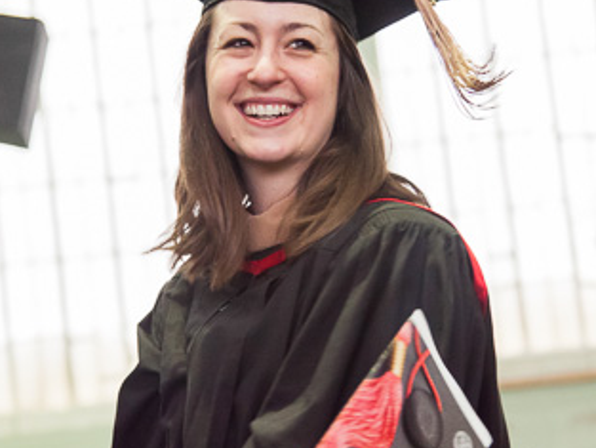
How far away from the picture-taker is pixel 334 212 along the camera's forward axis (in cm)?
262

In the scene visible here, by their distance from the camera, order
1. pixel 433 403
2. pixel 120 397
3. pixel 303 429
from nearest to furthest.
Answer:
pixel 433 403, pixel 303 429, pixel 120 397

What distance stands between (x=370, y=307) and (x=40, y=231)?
845 centimetres

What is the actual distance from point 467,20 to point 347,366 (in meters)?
8.63

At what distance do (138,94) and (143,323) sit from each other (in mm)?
8084

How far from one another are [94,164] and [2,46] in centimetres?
504

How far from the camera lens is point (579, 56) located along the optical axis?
1083 cm

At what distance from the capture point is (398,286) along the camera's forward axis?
8.06 ft

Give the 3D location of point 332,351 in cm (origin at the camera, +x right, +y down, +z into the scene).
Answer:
(5, 19, 240)

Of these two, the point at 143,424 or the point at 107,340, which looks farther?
the point at 107,340

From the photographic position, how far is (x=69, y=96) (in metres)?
10.8

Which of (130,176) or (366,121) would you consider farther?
(130,176)

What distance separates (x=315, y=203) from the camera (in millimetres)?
2673

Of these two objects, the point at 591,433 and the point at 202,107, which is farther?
the point at 591,433

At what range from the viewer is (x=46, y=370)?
1062cm

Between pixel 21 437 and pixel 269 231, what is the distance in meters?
8.07

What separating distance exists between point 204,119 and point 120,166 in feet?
26.0

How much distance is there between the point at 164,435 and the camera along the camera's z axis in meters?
2.65

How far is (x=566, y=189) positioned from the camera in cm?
1066

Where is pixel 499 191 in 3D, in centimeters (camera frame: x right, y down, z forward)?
(135, -22, 1068)

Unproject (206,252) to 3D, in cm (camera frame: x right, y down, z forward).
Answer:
(-16, 5, 278)

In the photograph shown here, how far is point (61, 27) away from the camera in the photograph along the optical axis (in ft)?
35.6

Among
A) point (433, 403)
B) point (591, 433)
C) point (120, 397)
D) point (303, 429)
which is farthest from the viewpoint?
point (591, 433)
